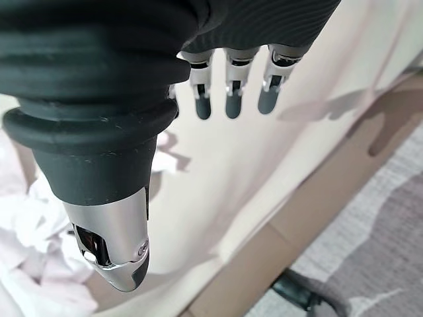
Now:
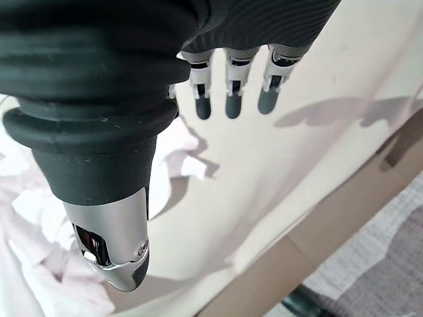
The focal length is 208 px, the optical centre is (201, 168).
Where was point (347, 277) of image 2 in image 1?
[334, 259]
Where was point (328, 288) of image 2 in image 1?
[316, 271]
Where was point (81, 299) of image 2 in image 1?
[61, 299]
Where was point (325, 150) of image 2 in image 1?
[296, 137]
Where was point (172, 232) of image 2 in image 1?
[151, 227]
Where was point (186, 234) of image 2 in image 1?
[165, 228]
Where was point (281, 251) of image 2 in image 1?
[265, 238]
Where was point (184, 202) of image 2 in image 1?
[160, 197]
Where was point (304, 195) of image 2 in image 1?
[281, 181]
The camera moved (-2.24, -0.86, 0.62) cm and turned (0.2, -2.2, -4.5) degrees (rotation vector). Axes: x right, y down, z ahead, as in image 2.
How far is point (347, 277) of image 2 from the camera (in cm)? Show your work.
Match in image 1: (334, 259)
Lens distortion: small
Without the rotation = (334, 259) rotated by (-0.2, 2.2, 4.5) degrees = (338, 273)
Disparity in x = 338 − 347 = -9 px, too small to triangulate
Depth ≈ 53.5 cm
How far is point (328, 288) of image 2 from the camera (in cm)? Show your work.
Match in image 1: (316, 271)
Lens distortion: small
Without the rotation = (316, 271) rotated by (-0.2, 2.2, 4.5) degrees = (318, 283)
Disparity in x = 318 − 328 = -10 px
Pixels from centre = 318 − 201 = 117 px
Depth = (focal length × move right − pixels from centre × move ahead) ÷ disparity = (208 × (-2.24) − 117 × 0.62) ÷ (-10) = (-465.92 − 72.54) ÷ (-10) = -538.46 ÷ (-10) = 53.8 cm
